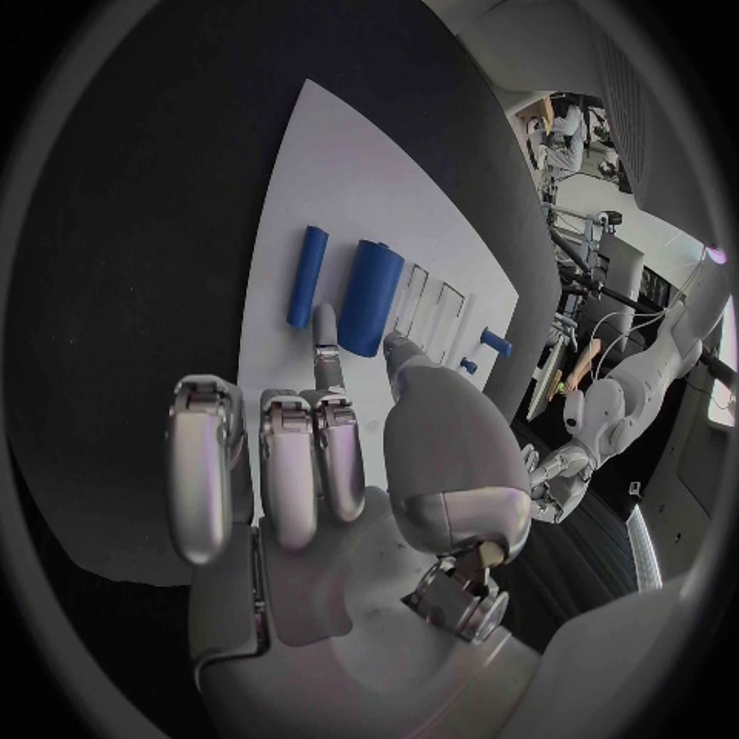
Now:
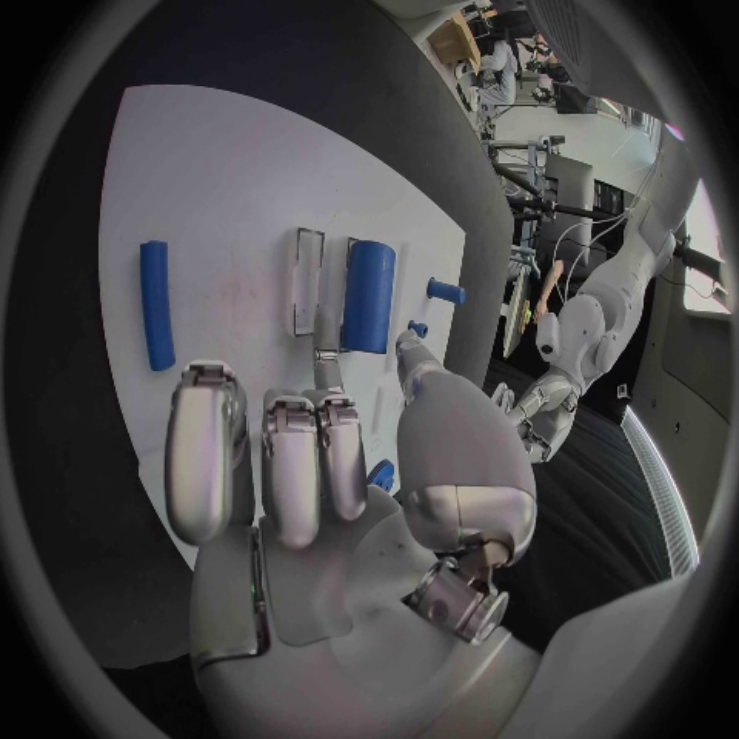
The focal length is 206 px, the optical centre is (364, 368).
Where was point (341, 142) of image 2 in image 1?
[446, 202]
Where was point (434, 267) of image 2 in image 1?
[490, 318]
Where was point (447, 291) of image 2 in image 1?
[496, 342]
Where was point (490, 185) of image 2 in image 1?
[546, 255]
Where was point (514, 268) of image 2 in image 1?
[554, 335]
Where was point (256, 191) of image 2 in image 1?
[387, 221]
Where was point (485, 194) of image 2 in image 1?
[540, 263]
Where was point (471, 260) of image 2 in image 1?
[518, 320]
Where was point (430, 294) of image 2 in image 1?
[482, 340]
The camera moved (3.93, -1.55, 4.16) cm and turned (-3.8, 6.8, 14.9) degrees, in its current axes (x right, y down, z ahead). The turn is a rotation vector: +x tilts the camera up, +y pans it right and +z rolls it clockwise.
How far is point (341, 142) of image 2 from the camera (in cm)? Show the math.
Match in image 1: (446, 202)
Lens distortion: too large to triangulate
Estimated depth ≈ 11.5 cm
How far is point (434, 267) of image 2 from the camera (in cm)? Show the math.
Match in image 1: (490, 318)
Lens distortion: too large to triangulate
Estimated depth ≈ 23.2 cm
